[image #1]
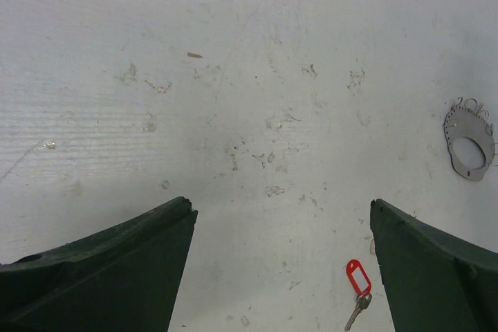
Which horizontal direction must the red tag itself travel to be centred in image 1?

left

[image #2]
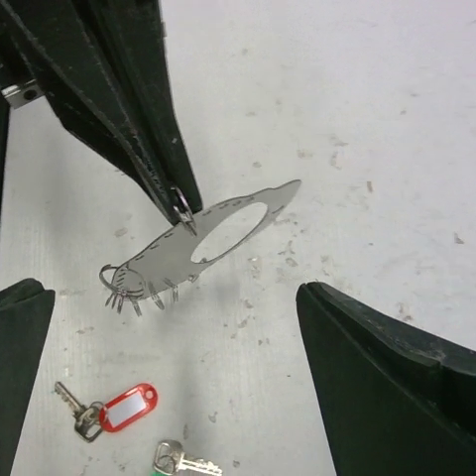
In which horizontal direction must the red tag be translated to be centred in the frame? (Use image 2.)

right

